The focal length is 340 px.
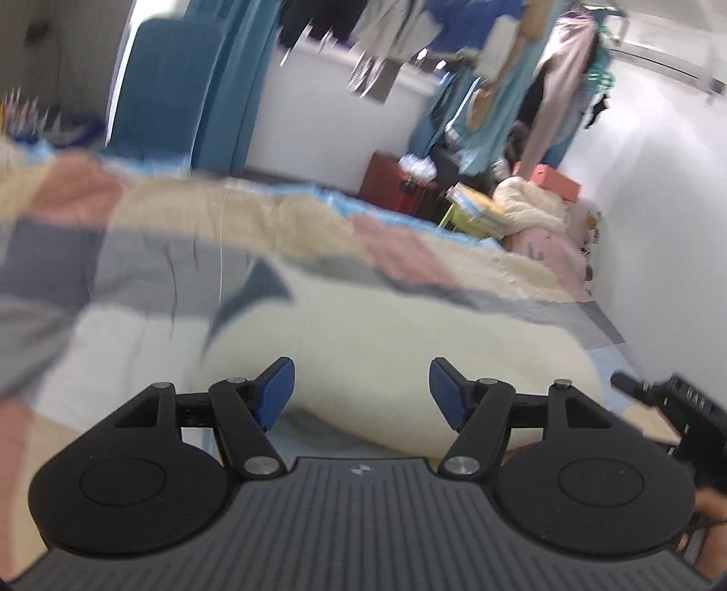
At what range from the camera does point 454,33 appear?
104.9 centimetres

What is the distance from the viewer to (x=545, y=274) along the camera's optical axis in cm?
83.1

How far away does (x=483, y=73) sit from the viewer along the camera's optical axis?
3.152 ft

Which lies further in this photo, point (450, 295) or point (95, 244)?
point (450, 295)

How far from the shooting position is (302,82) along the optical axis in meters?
1.742

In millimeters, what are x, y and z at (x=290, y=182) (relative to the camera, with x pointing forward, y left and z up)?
(2079, 461, 644)

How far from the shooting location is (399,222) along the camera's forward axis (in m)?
0.748

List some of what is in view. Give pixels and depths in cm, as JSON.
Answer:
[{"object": "patchwork quilt", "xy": [136, 255], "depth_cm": 38.5}, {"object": "cream fleece garment", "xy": [408, 345], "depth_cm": 31.7}]

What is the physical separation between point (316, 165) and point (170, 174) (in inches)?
65.22

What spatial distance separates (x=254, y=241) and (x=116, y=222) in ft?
0.733

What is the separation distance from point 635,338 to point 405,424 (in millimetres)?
1813

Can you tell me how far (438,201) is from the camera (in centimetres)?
181.5

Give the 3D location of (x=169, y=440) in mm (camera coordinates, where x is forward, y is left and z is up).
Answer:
(62, 43, -35)

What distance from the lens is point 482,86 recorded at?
118.9 centimetres

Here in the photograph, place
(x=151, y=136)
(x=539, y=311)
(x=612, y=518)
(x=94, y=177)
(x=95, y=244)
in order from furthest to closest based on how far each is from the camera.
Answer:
(x=151, y=136)
(x=539, y=311)
(x=94, y=177)
(x=95, y=244)
(x=612, y=518)

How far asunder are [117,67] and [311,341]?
1.266 m

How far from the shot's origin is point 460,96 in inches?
52.07

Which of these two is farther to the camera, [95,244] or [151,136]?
[151,136]
